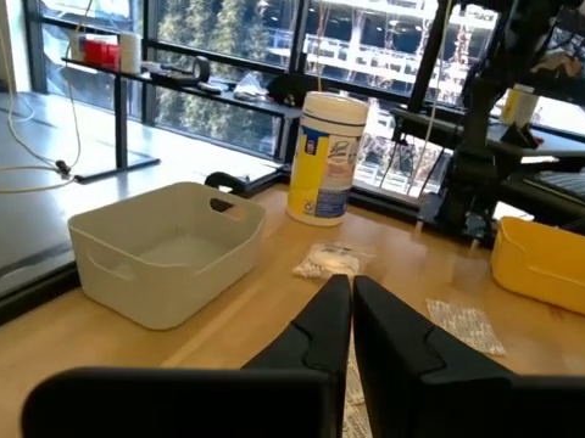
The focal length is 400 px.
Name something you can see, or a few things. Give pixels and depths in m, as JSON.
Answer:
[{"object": "grey tray", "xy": [161, 248], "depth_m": 0.527}]

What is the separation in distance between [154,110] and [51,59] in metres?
1.302

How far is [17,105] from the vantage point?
157.71 inches

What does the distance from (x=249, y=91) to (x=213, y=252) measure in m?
1.873

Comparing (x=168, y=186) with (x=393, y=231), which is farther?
(x=393, y=231)

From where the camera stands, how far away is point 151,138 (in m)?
3.805

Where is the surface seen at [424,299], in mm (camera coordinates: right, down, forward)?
(179, 110, 523)

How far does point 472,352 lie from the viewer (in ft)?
0.206

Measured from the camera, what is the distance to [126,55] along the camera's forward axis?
90.43 inches

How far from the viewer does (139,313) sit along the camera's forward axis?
1.270ft

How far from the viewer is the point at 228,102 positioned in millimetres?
2062

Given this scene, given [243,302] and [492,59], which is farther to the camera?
[492,59]

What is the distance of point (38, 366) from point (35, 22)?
4942mm

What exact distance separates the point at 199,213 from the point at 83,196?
89.40 inches

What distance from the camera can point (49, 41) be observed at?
13.552 feet

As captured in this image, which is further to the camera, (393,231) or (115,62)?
(115,62)

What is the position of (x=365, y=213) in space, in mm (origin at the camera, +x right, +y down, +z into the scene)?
(144, -11, 775)

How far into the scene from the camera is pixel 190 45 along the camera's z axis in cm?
360.3
